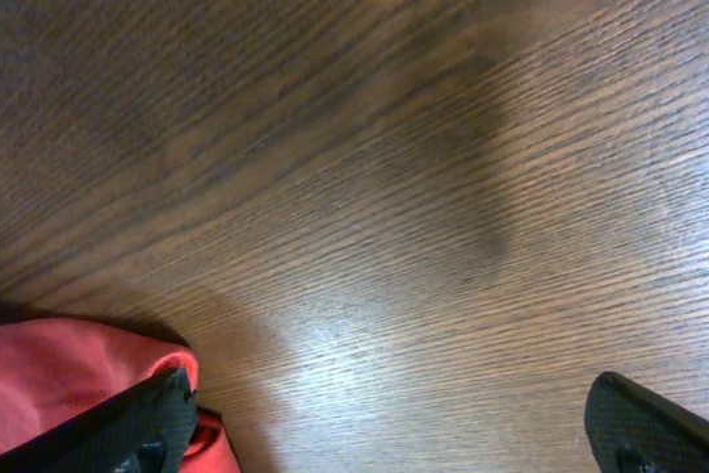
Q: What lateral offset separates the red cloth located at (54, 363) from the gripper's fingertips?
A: left by 15.5 cm
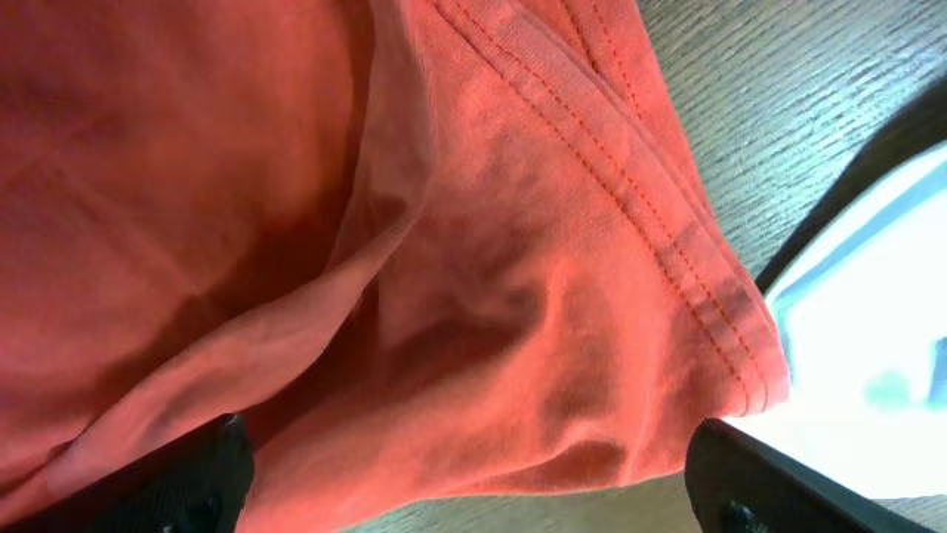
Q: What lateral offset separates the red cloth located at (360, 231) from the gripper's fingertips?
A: left by 3.3 cm
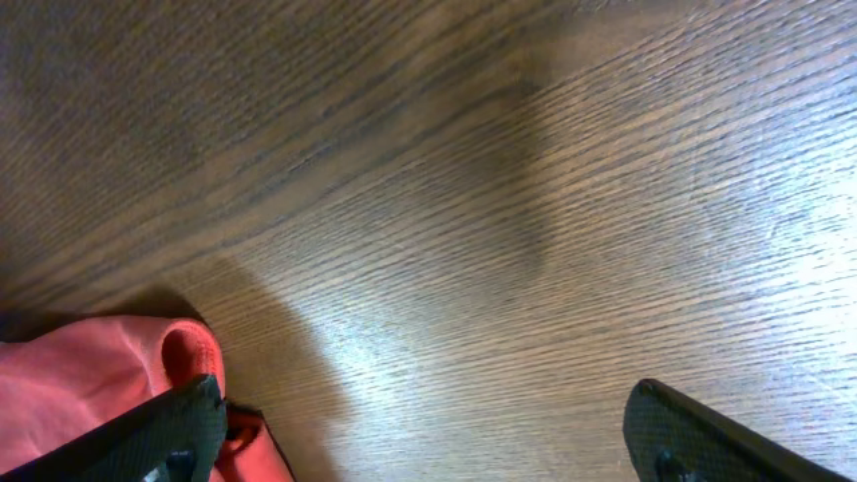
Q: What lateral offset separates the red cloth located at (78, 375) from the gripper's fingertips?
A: left by 15.6 cm
